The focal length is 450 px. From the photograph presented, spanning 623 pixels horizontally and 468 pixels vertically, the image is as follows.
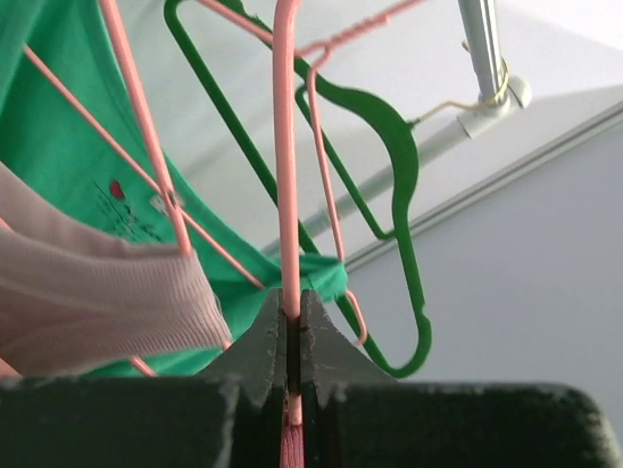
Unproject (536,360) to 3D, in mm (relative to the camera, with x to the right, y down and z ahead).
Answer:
(438, 247, 866)

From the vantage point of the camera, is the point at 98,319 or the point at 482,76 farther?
the point at 482,76

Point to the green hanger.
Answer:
(375, 111)

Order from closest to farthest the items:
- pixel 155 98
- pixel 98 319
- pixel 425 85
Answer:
pixel 98 319, pixel 155 98, pixel 425 85

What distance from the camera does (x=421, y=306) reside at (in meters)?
0.409

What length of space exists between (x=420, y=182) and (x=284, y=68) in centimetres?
84.3

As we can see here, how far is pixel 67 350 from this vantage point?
187 millimetres

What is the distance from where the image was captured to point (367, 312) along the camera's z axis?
1.048 meters

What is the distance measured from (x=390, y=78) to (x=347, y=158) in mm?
165

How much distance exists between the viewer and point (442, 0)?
1.693 ft

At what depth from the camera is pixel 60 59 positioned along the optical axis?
23.6cm

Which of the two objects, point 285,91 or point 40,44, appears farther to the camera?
point 40,44

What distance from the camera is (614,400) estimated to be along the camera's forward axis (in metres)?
0.799

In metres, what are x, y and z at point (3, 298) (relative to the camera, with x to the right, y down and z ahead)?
(-0.125, 0.026, 0.174)

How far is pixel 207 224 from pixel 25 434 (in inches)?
10.60

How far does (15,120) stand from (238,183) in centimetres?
43.5

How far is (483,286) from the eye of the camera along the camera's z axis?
94.3 cm

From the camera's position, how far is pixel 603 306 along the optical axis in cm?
84.1
